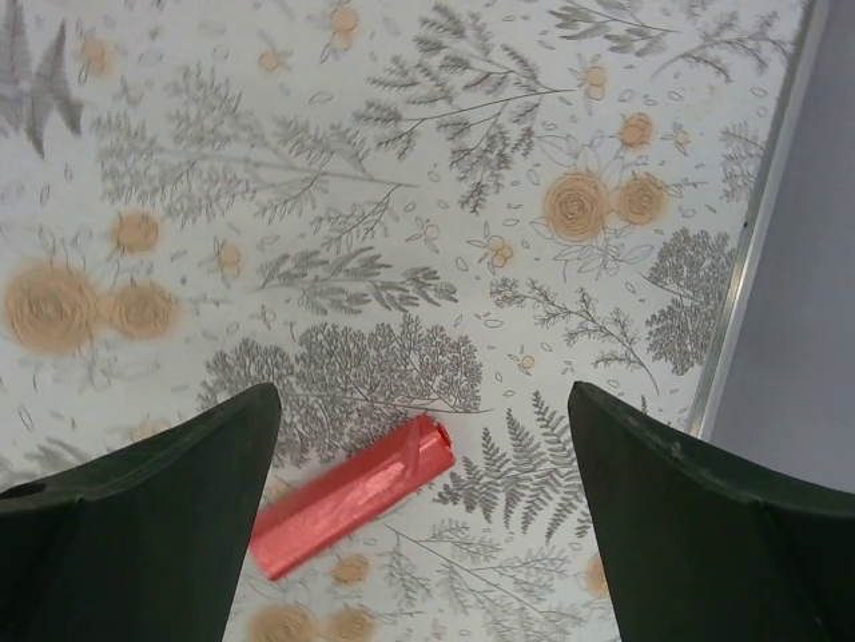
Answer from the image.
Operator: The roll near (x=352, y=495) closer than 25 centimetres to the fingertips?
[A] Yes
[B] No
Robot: [A] Yes
